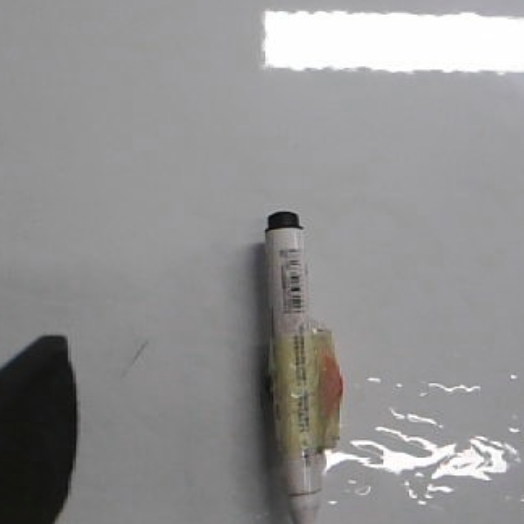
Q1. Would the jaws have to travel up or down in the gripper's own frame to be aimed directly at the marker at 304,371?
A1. Down.

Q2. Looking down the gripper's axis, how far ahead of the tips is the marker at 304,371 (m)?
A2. Approx. 0.162 m.

